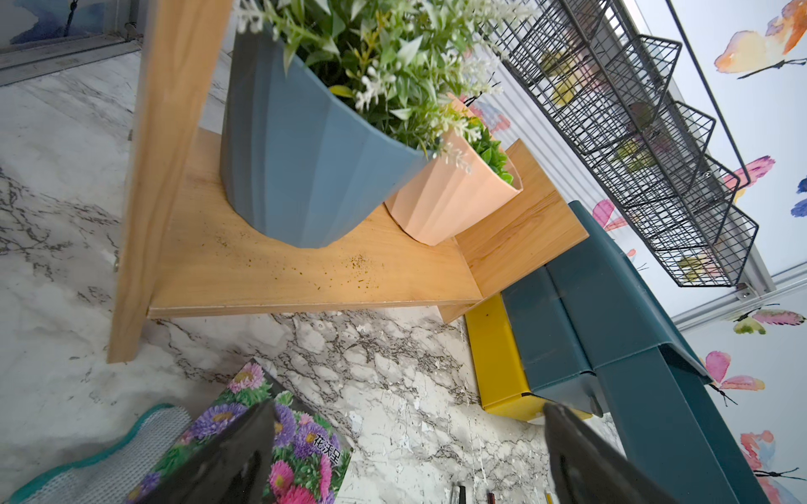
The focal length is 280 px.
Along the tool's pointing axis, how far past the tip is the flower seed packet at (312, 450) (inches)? 2.6 inches
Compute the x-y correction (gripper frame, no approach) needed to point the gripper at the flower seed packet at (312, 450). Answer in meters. left by 0.072 meters; down by 0.130 meters
